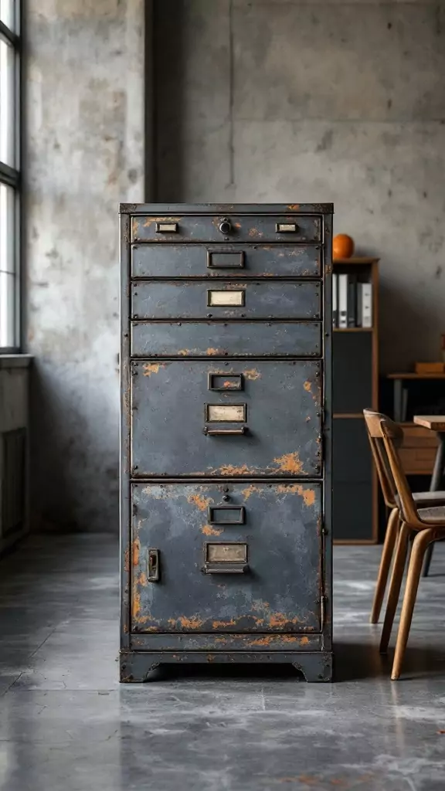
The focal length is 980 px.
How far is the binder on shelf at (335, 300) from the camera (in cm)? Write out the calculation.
Edge pixels: (335, 273), (334, 328)
True size ≈ 33.3 cm
Size in pixels = √((335 − 334)² + (328 − 273)²) = 55 px
Depth = focal length × true size / size in pixels = 980 × 33.3 / 55 = 593.3 cm
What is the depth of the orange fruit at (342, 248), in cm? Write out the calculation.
Edge pixels: (343, 233), (343, 259)
True size ≈ 16.2 cm
Size in pixels = 259 − 233 = 26 px
Depth = focal length × true size / size in pixels = 980 × 16.2 / 26 = 610.6 cm
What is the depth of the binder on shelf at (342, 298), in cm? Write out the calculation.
Edge pixels: (343, 274), (342, 329)
True size ≈ 33.3 cm
Size in pixels = √((343 − 342)² + (329 − 274)²) = 55 px
Depth = focal length × true size / size in pixels = 980 × 33.3 / 55 = 593.3 cm
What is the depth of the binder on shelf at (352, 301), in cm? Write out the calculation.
Edge pixels: (352, 275), (352, 327)
True size ≈ 32.1 cm
Size in pixels = 327 − 275 = 52 px
Depth = focal length × true size / size in pixels = 980 × 32.1 / 52 = 605.0 cm
